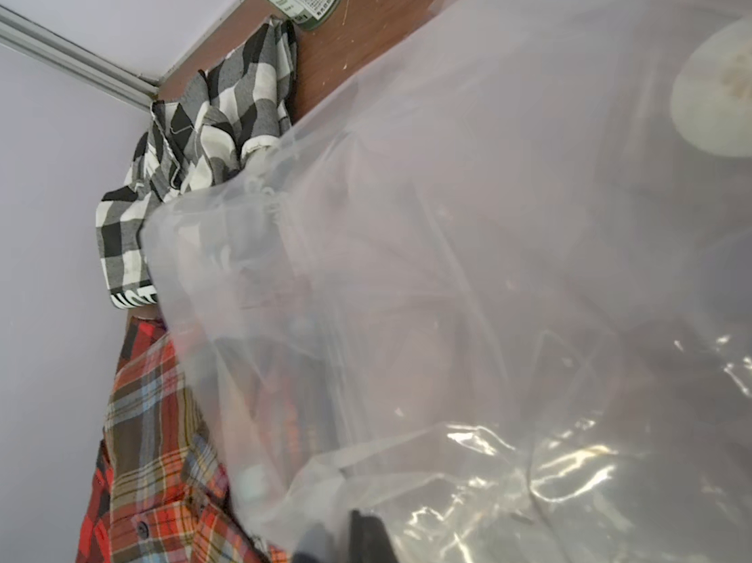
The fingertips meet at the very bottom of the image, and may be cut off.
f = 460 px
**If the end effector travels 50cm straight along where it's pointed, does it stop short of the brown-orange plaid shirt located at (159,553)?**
no

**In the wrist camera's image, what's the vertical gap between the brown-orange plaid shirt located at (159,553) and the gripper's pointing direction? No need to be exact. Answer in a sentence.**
Aligning the fingers with the brown-orange plaid shirt located at (159,553), as seen in the wrist camera, takes a vertical move of 30cm down.

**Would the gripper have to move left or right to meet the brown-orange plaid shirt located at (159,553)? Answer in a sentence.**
In this image, the brown-orange plaid shirt located at (159,553) sits on the gripper's left.

